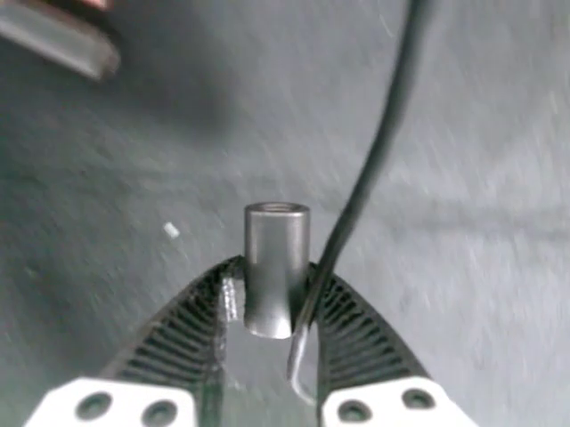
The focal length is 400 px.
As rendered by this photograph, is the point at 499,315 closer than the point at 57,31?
No

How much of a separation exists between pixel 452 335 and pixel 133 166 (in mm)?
173

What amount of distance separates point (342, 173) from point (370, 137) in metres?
0.019

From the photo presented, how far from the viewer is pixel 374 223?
17.9 centimetres

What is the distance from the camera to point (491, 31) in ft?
0.468

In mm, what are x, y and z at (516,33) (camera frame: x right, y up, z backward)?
(79, 64, -143)

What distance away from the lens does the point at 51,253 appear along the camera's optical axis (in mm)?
193

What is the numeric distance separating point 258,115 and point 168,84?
0.036 metres

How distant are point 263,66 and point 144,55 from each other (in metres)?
0.044

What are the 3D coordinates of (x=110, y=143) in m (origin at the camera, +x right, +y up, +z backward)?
(-0.077, 0.029, -0.168)

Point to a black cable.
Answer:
(378, 150)

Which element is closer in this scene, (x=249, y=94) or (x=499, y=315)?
(x=249, y=94)

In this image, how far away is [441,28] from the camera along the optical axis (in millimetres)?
142

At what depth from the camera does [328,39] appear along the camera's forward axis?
0.144 metres

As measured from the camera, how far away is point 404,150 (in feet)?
0.534

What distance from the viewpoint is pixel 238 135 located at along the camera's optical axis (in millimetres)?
161

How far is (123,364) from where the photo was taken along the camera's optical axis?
0.083 meters
